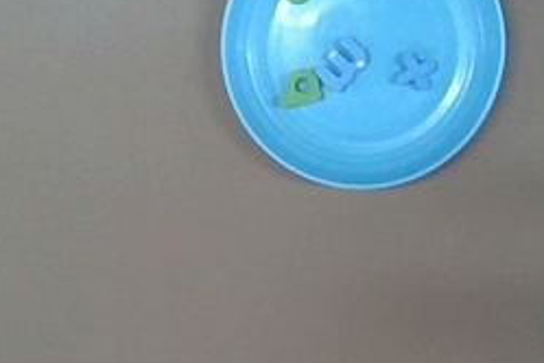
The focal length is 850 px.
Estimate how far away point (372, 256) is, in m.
0.65
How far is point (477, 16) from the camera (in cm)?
60.1
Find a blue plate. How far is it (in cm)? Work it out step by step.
Position in the image: (361, 20)
Opposite edges: (223, 44), (503, 44)
Size in pixels = 503 − 223 = 280 px
True size ≈ 19.8 cm
Depth = focal length × true size / size in pixels = 850 × 19.8 / 280 = 60.1 cm
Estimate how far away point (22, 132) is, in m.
0.65
